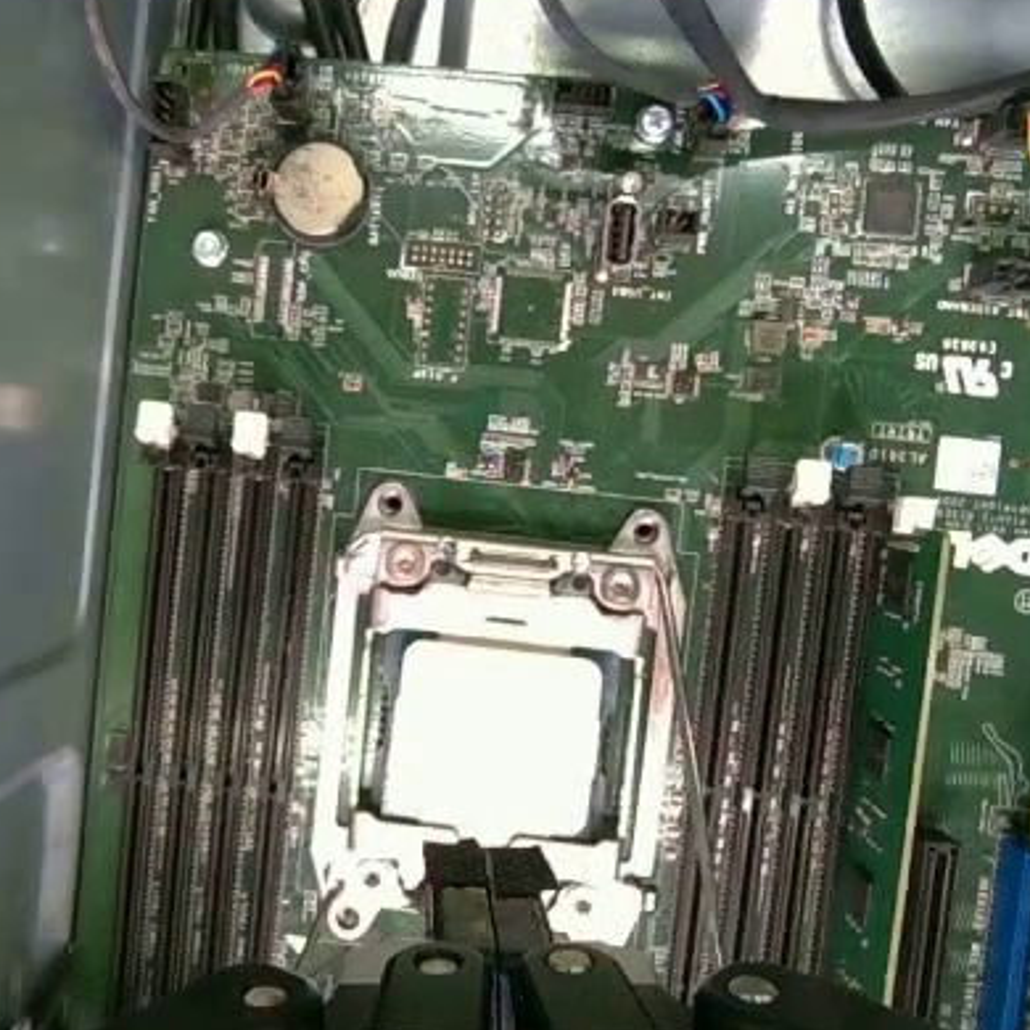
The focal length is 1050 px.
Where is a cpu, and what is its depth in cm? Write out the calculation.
Position in the image: (497, 730)
Endpoints: (389, 732), (597, 756)
Apparent size = √((597 - 389)² + (756 - 732)²) = 209 px
Actual size ≈ 4.4 cm
Distance from the camera = focal length · actual size / apparent size = 1050 · 4.4 / 209 = 22.1 cm
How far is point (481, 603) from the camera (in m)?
0.225
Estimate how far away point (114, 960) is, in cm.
23.7
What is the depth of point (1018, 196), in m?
0.220
